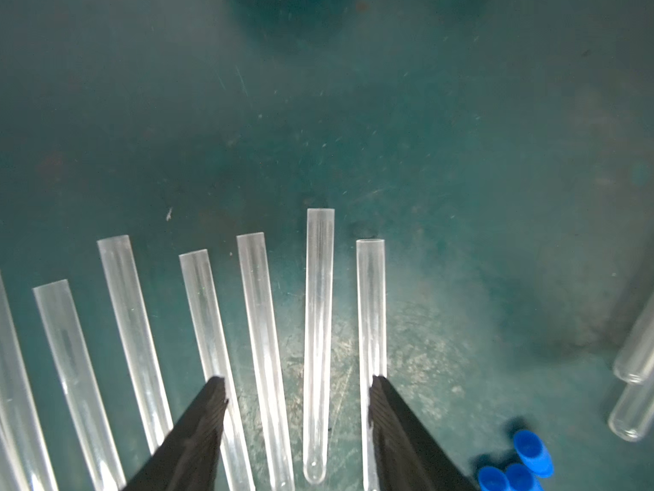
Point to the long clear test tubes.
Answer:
(201, 342)

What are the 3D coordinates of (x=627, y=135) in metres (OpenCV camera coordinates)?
(0.168, -0.059, 0.178)

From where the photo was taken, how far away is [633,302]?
18.7 cm

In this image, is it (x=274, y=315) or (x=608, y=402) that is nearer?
(x=274, y=315)

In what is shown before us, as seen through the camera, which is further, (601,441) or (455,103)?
(601,441)

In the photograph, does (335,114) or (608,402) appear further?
(608,402)

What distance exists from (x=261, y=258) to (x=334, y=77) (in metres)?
0.10

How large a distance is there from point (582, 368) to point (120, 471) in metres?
0.28

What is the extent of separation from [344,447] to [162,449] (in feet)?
0.47

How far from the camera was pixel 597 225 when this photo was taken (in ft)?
0.59

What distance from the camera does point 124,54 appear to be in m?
0.15

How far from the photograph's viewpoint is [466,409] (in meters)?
0.18

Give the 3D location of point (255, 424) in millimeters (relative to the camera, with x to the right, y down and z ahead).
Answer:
(-43, 99, 168)

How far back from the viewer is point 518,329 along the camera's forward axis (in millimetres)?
181

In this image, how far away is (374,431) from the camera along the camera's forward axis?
3.51 inches

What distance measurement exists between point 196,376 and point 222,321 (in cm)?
3.5

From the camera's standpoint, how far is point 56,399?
0.509 ft

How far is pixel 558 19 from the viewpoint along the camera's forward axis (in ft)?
0.56
